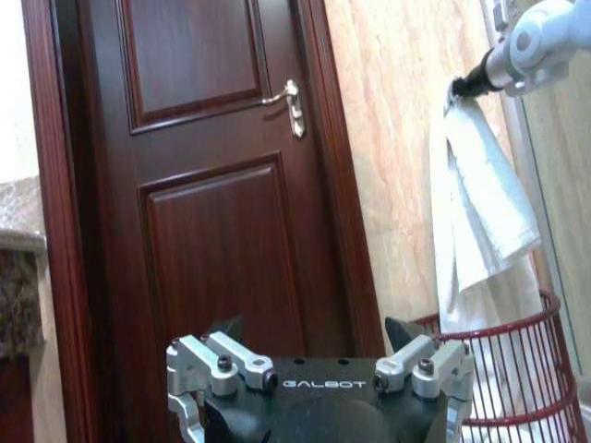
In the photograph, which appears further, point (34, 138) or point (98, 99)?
point (98, 99)

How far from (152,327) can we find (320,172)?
1.994 ft

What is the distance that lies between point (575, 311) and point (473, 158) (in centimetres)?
45.0

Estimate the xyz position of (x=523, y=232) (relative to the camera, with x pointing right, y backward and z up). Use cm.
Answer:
(46.8, -62.2, -0.9)

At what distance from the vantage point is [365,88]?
2.897 feet

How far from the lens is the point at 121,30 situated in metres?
0.952

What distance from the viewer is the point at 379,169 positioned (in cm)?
86.3

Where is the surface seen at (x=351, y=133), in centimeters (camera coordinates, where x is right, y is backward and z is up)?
(15.2, -86.8, 20.2)

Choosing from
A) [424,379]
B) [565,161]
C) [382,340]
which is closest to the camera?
[424,379]

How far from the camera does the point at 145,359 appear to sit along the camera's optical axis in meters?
0.873

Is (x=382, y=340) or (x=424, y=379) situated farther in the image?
(x=382, y=340)

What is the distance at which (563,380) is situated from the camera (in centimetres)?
64.2

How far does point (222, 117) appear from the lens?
3.105 feet

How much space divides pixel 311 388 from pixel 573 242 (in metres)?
1.051

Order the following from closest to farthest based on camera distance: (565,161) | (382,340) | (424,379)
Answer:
(424,379)
(382,340)
(565,161)

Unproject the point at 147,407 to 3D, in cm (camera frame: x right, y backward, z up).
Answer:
(-43.7, -86.4, -39.2)

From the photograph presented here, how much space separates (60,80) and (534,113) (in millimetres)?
1344

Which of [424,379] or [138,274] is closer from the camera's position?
[424,379]

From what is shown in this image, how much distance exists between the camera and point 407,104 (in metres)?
0.885

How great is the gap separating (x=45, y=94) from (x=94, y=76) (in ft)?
0.491

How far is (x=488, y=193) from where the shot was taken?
662mm

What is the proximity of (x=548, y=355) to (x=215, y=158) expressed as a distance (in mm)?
914

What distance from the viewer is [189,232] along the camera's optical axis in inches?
35.90
